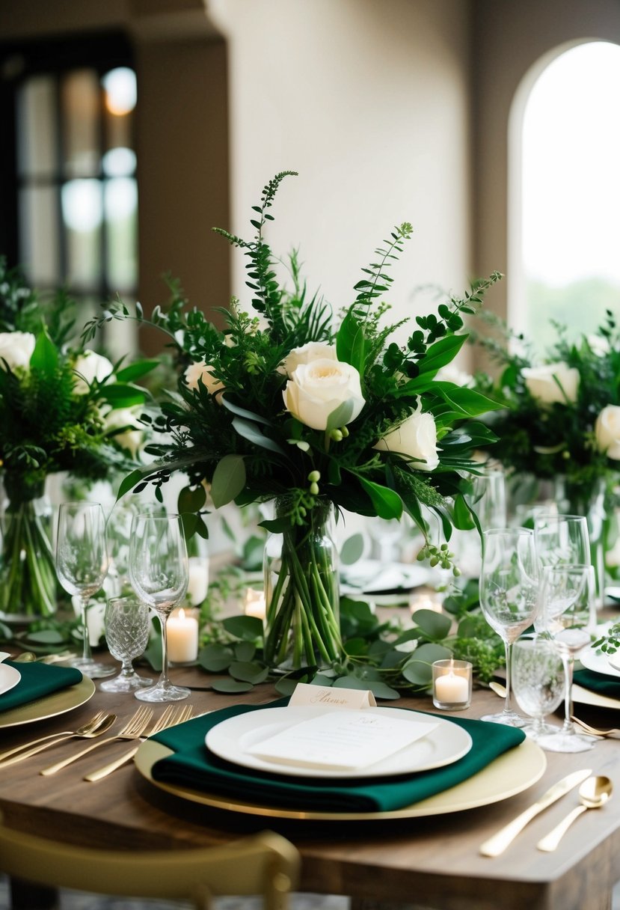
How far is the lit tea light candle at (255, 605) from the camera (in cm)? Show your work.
Edge pixels: (255, 589), (255, 617)
Real span ≈ 4.5 cm
Span in the image = 617 - 589 = 28 px
Focal length ≈ 1010 px
Distance = focal length × real span / span in the image = 1010 × 4.5 / 28 = 162.3 cm
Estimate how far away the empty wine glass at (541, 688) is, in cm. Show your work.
Edge pixels: (536, 637), (536, 740)
Real span ≈ 11.0 cm
Span in the image = 740 - 637 = 103 px
Distance = focal length × real span / span in the image = 1010 × 11.0 / 103 = 107.9 cm
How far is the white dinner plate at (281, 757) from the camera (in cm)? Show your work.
Edge pixels: (205, 742), (471, 742)
Real span ≈ 27.0 cm
Span in the image = 471 - 205 = 266 px
Distance = focal length × real span / span in the image = 1010 × 27.0 / 266 = 102.5 cm
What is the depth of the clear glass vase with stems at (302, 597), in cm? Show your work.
Edge pixels: (320, 504), (328, 667)
Real span ≈ 22.5 cm
Span in the image = √((328 - 320)² + (667 - 504)²) = 163 px
Distance = focal length × real span / span in the image = 1010 × 22.5 / 163 = 139.4 cm
